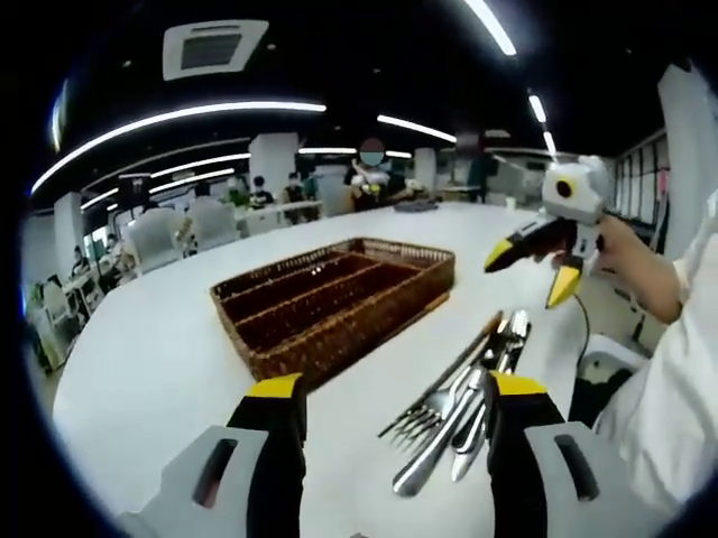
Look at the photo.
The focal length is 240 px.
the brown wicker cutlery tray @ (337, 294) camera depth: 31.4 cm
the spoon @ (426, 462) camera range: 12.4 cm
nearer of point (532, 423) and point (524, 240): Point (532, 423)
point (389, 291) depth from viewpoint: 26.5 cm
farther from camera (point (535, 132) vs point (296, 249)): Point (535, 132)
camera-to-point (504, 350) distance: 22.3 cm
distance camera to point (205, 335): 26.8 cm
